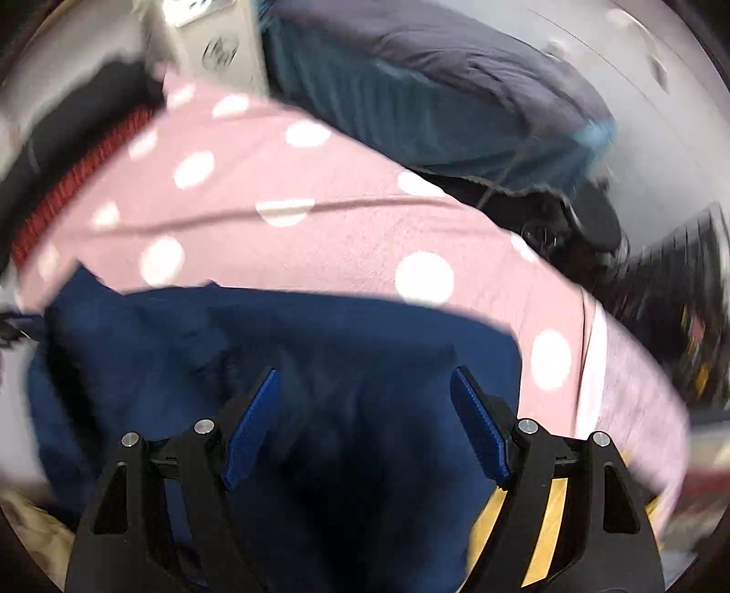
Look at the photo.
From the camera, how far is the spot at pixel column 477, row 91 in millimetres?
about 557 mm

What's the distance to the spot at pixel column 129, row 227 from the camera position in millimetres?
about 338 mm

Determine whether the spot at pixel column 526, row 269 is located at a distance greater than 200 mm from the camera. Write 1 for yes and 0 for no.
1

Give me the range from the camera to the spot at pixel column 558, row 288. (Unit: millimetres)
about 359 mm

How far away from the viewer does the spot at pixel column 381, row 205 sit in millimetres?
about 381 mm

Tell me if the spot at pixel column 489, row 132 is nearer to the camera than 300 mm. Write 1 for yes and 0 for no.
0

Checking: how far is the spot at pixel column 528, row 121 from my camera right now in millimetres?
about 510 mm

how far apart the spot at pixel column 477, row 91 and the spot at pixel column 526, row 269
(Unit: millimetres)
about 548 mm

